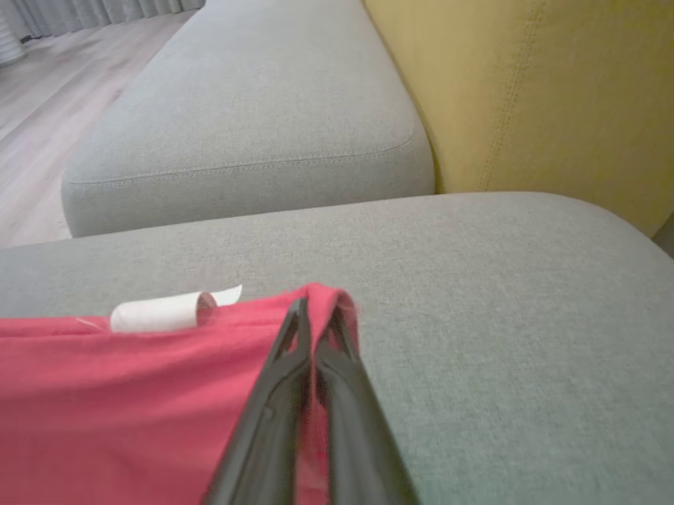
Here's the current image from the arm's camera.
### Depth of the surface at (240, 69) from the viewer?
61.0 cm

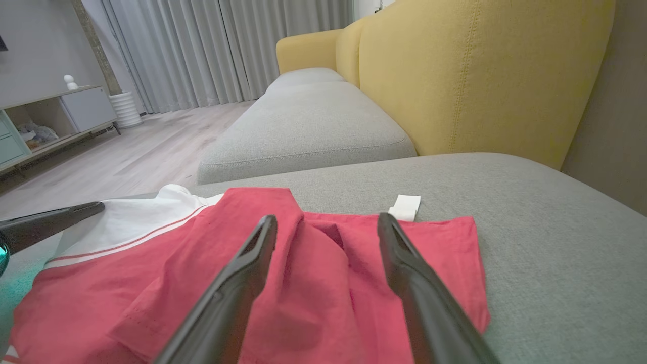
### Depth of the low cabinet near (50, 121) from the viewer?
195.2 cm

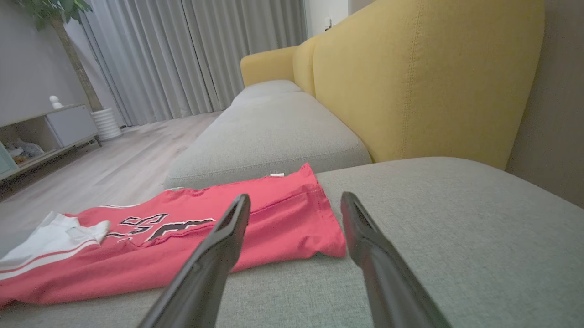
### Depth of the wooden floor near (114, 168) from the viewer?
172.4 cm

